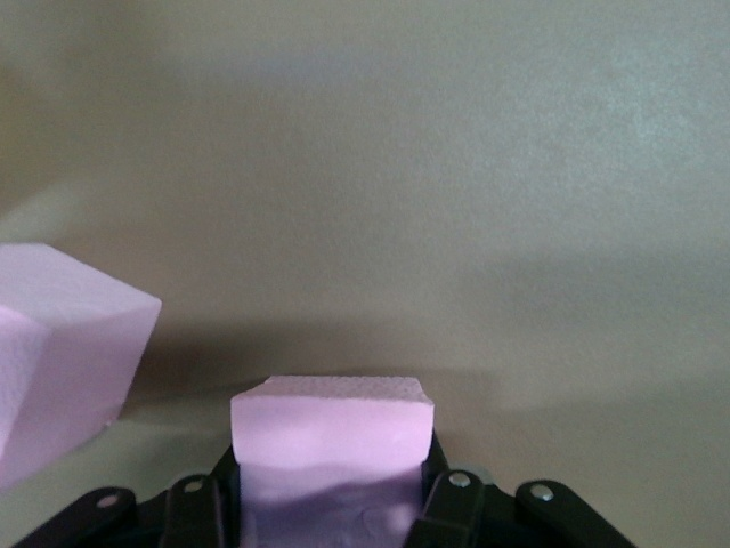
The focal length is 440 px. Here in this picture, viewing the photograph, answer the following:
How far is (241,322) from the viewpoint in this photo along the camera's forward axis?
18.6cm

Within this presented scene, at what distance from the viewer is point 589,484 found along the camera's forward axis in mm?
179

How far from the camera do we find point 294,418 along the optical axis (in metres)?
0.127

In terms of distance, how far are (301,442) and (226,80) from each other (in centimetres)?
14.4

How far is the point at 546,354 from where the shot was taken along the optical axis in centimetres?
17.6

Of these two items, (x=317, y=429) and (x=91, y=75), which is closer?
(x=317, y=429)

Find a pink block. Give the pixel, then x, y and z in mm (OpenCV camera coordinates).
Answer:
(331,427), at (-10, 44, 126)

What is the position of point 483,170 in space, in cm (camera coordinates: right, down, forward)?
(4.5, -4.1, 17.3)

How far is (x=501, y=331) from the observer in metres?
0.177

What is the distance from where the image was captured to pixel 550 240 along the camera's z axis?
173 mm

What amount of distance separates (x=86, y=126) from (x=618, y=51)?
0.218m

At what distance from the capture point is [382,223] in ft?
0.586

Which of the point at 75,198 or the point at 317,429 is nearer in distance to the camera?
the point at 317,429

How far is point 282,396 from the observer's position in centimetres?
12.8

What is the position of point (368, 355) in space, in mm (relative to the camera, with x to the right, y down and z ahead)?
(1, 33, 182)

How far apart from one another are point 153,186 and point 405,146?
107 millimetres

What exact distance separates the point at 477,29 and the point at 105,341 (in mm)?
180
